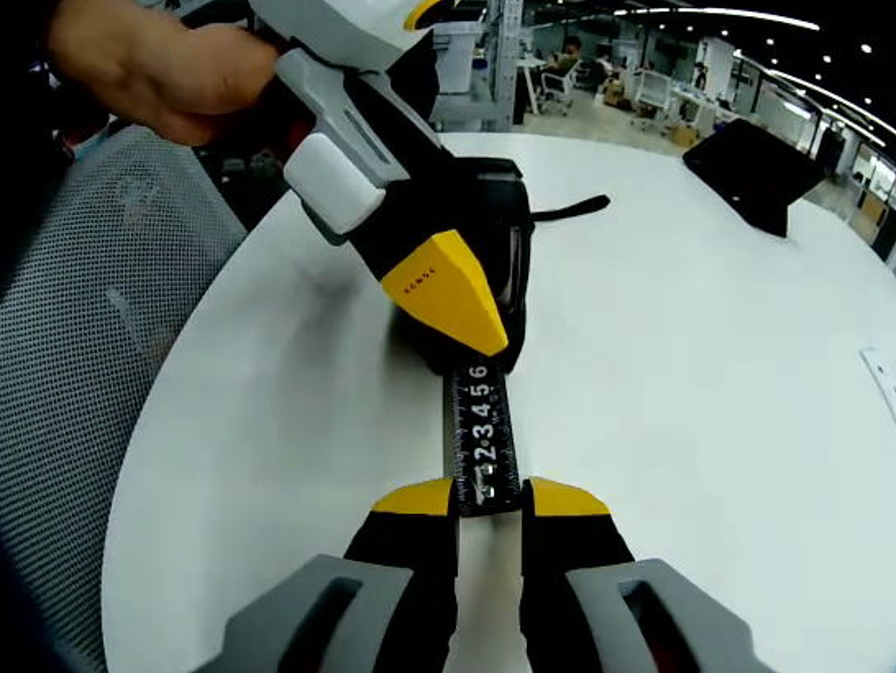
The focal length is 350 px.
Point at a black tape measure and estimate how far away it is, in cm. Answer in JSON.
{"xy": [484, 473], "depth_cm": 11.3}
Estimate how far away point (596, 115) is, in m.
3.691
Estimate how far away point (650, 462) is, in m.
0.138
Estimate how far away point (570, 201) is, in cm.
32.0
